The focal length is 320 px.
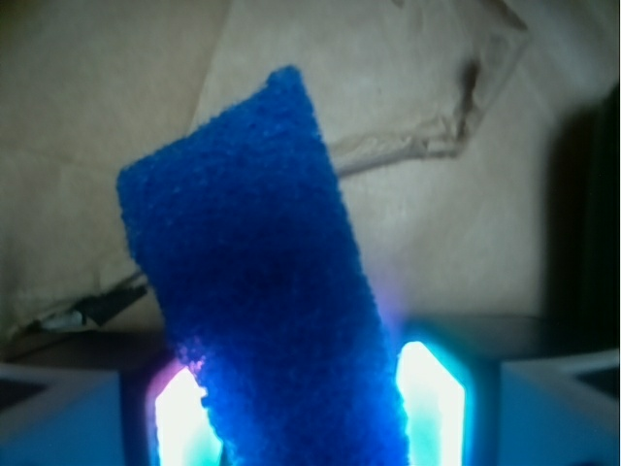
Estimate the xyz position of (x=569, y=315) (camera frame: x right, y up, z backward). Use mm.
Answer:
(58, -16, -62)

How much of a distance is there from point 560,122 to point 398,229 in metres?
0.041

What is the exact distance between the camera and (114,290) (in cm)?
6.5

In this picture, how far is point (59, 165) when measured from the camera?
0.065m

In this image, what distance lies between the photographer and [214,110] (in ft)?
0.211

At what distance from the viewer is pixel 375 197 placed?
2.50 inches

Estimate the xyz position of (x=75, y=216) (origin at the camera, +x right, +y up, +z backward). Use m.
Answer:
(-0.046, 0.004, -0.065)

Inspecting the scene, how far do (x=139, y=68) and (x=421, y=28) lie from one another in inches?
2.33

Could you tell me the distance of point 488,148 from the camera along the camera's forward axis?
0.062 m

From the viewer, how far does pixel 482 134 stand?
0.202ft

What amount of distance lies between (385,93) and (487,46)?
0.023 meters

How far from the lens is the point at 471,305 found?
6.3cm

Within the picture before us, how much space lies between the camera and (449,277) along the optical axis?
0.207 feet

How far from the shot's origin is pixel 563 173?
0.061 meters

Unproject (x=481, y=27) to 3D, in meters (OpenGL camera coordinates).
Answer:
(0.038, 0.043, -0.060)

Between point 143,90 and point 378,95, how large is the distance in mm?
49

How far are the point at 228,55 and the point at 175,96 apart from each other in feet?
0.045

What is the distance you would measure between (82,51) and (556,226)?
10.8cm
